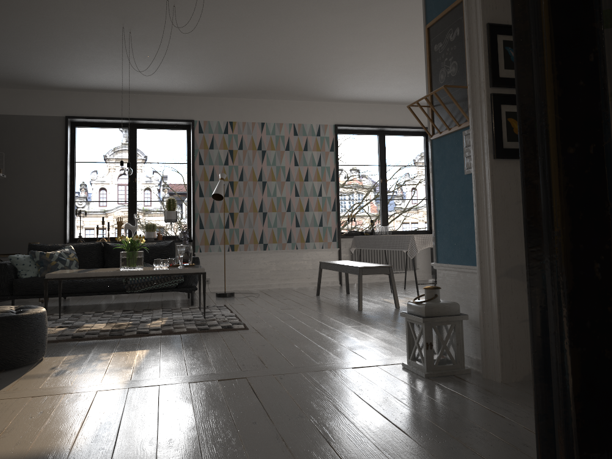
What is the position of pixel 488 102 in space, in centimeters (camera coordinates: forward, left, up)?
(290, -99, 69)

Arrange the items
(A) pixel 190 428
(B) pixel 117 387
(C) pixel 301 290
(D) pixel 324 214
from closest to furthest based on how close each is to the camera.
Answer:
(A) pixel 190 428 < (B) pixel 117 387 < (C) pixel 301 290 < (D) pixel 324 214

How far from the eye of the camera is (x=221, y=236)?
27.3 feet

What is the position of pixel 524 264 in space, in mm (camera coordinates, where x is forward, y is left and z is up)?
(2927, -1177, -186)

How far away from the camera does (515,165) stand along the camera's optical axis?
2.93m

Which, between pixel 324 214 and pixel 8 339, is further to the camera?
pixel 324 214

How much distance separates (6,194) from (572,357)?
8.38 meters

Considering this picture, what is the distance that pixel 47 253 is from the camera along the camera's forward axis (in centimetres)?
637

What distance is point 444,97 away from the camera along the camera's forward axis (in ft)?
11.0

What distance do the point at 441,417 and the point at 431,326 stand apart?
742mm

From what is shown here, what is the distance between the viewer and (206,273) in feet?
27.1

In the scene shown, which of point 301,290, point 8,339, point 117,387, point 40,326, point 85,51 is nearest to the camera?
point 117,387

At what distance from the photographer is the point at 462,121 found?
3.17m

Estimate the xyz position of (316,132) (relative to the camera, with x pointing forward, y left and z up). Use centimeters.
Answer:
(874, -17, 159)

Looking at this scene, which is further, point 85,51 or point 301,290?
point 301,290

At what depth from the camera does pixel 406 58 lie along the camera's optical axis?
670 cm

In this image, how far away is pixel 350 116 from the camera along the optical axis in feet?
29.2

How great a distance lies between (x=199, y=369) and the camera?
3339 millimetres

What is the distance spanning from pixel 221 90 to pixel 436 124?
512cm

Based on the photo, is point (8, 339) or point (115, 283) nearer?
point (8, 339)

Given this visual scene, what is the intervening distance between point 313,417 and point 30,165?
22.2 feet

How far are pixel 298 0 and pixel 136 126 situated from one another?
4.18m

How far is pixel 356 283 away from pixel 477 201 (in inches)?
240
